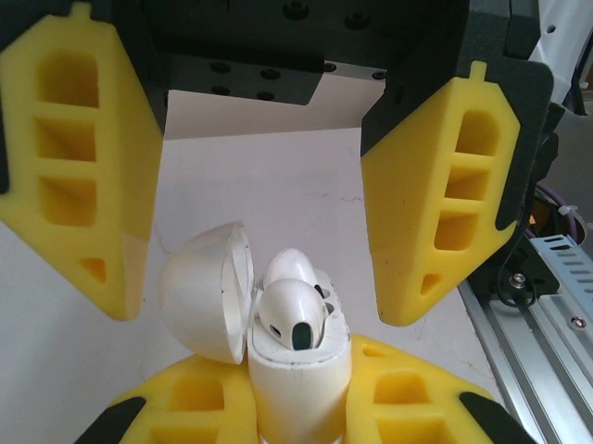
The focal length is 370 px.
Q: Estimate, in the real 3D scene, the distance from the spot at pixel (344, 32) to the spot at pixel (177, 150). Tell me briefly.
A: Looks like 0.519 m.
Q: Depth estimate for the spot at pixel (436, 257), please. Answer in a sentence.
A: It's about 0.088 m away.
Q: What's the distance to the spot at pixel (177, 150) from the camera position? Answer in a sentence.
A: That's 0.571 m.
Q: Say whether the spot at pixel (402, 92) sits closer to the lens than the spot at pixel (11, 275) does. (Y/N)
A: Y
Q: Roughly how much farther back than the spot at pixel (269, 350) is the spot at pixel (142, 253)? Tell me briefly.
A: About 0.027 m.
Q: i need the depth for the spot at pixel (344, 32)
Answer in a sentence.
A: I'd say 0.096 m.
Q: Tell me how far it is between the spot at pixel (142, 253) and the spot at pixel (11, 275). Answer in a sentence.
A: My estimate is 0.394 m.
